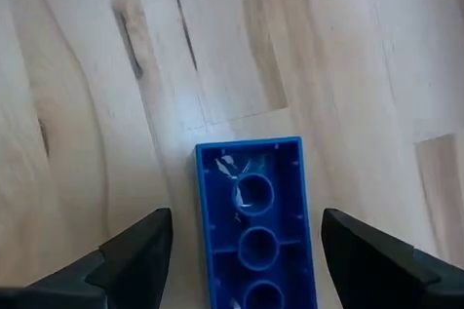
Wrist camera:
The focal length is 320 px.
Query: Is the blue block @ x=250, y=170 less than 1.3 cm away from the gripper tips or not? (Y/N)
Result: N
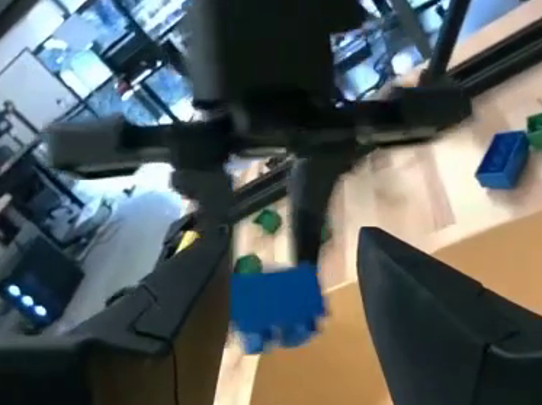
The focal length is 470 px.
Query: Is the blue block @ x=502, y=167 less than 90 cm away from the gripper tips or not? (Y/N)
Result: Y
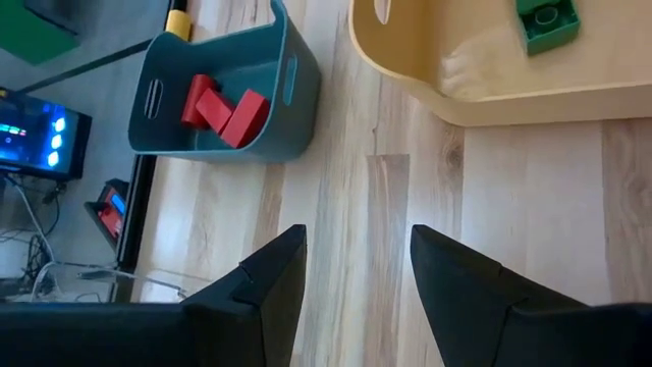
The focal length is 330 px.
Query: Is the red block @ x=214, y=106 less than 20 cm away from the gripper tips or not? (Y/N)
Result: N
